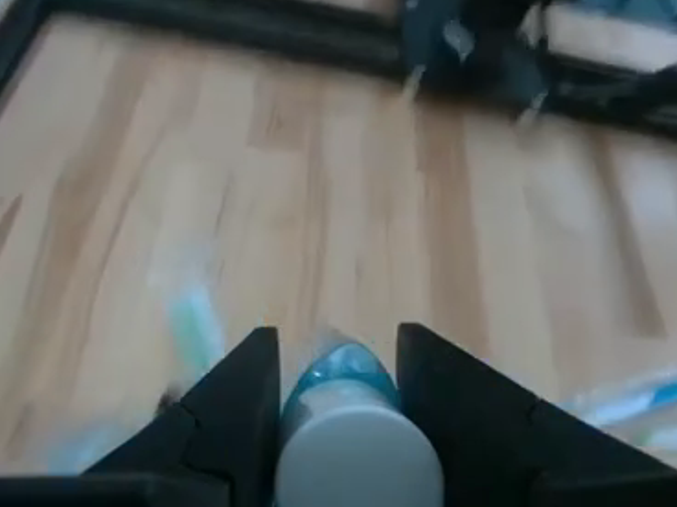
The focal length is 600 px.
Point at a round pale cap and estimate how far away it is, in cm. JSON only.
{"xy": [357, 473], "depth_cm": 7.7}
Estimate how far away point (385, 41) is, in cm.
52.4
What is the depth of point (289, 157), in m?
0.45
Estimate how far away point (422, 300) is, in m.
0.39
